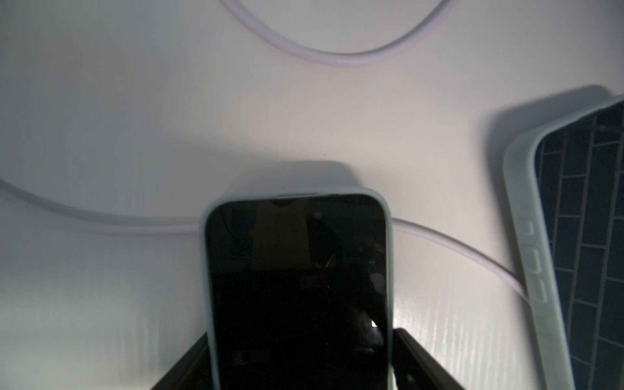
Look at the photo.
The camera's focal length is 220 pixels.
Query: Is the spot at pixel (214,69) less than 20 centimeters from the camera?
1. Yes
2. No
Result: 1. Yes
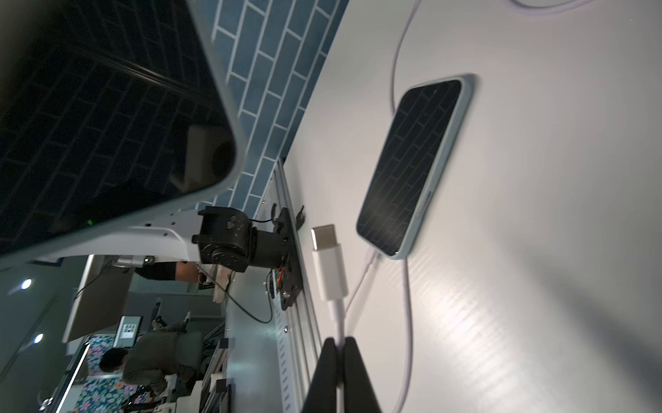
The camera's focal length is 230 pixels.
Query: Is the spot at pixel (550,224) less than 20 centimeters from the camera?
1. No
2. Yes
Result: 2. Yes
